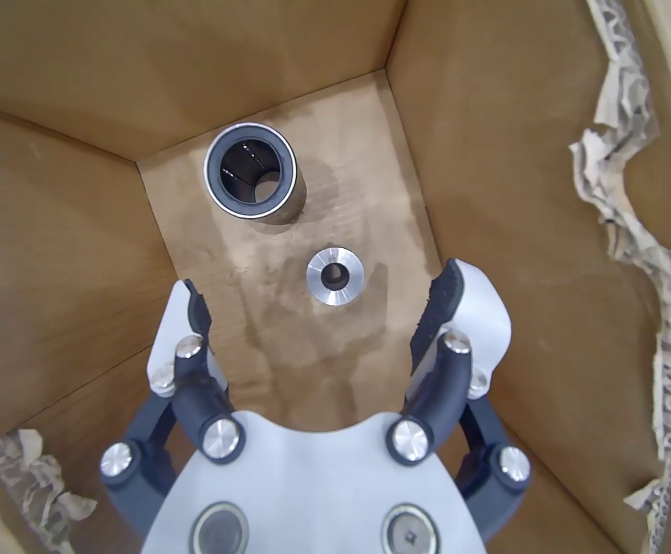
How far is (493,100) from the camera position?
98mm

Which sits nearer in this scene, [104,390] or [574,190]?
[574,190]

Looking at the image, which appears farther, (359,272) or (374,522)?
(359,272)

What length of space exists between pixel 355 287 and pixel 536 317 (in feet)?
0.314

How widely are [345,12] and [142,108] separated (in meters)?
0.132

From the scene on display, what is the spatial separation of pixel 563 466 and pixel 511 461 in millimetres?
113

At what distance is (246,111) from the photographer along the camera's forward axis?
18.7cm

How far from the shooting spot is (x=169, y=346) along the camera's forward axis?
0.084m

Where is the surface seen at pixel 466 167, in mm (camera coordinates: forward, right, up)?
(133, 77, 54)

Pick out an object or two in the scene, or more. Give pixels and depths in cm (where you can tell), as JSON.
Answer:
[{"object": "box", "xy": [314, 52], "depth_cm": 15.0}, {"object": "cylinder", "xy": [287, 174], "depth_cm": 13.4}, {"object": "steel ring", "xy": [347, 292]}]

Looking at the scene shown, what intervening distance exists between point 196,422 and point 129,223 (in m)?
0.171

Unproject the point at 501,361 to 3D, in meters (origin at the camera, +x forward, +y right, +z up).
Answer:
(0.157, 0.117, -0.063)

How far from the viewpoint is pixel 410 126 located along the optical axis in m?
0.181

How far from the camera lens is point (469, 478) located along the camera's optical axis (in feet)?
0.210

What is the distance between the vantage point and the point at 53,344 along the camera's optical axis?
0.344 feet

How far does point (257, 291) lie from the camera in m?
0.211

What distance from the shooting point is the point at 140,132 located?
0.553ft

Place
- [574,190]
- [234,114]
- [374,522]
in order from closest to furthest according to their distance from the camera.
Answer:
1. [374,522]
2. [574,190]
3. [234,114]
